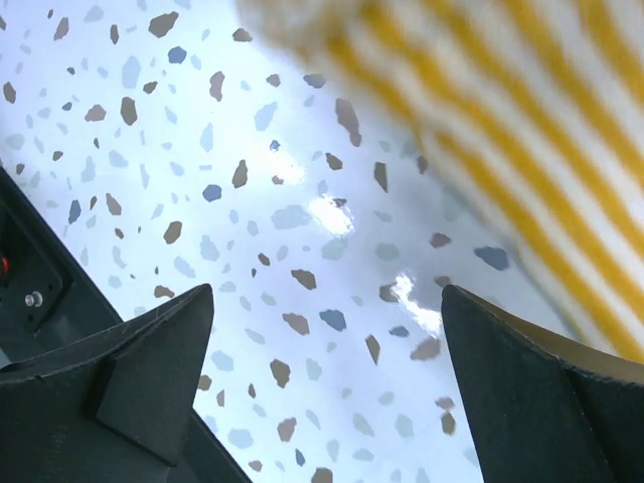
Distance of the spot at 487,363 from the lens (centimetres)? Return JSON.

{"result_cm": 10.7}

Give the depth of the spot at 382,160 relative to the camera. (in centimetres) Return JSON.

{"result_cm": 23.3}

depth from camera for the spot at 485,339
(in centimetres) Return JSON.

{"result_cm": 10.8}

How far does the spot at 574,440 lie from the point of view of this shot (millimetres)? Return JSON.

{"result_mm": 69}

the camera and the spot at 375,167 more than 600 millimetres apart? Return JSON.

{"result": false}

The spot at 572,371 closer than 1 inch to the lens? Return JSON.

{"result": false}

